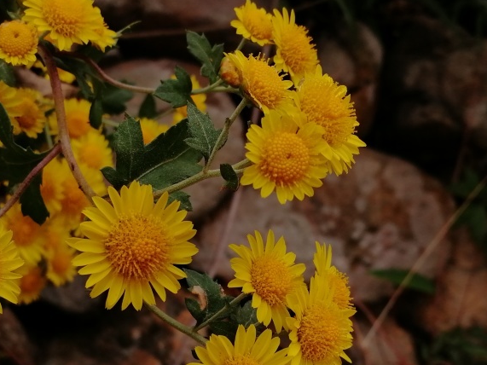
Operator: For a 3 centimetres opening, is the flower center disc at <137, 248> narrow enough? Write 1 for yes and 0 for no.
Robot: 1
